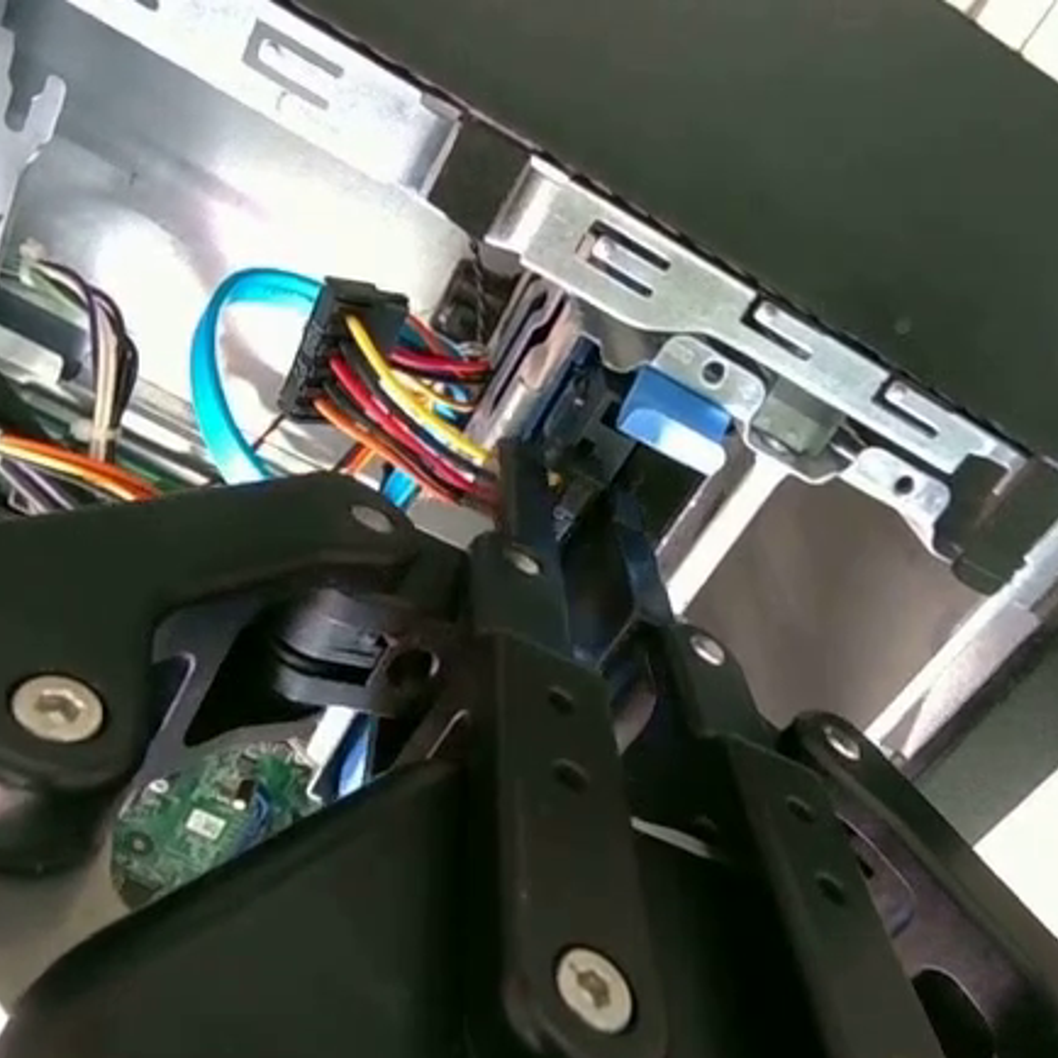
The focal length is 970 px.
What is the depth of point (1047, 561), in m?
0.144
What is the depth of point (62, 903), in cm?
6.8
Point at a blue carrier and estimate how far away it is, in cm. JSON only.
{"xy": [666, 413], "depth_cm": 14.1}
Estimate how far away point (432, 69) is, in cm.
11.1
